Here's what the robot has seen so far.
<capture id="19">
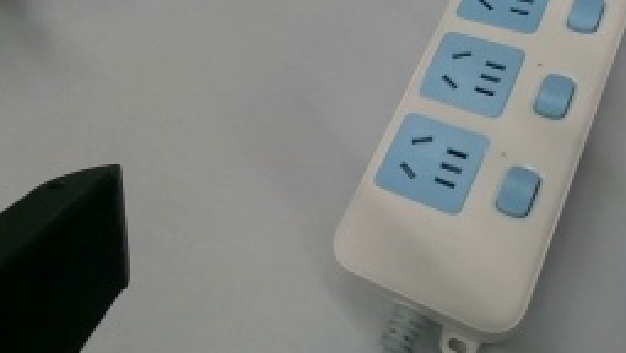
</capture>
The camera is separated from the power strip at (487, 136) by 19.8cm.
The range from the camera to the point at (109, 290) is 8.7cm.
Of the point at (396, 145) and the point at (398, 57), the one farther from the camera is the point at (398, 57).
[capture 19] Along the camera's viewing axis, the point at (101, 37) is 31.3cm out.
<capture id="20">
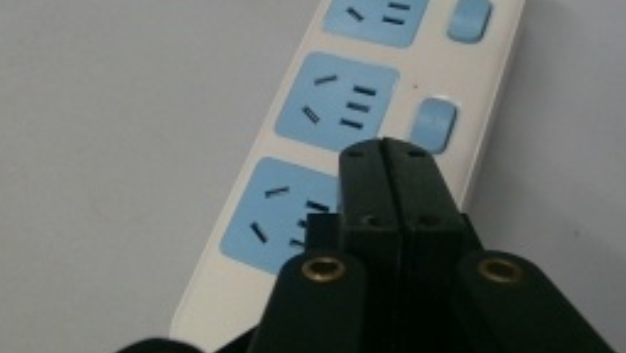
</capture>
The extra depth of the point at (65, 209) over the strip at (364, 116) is 5.0cm.
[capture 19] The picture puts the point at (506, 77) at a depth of 20.6cm.
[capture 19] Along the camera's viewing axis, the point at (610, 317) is 19.1cm out.
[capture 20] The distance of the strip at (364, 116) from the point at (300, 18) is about 7.8cm.
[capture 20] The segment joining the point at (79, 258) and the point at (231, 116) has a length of 8.1cm.
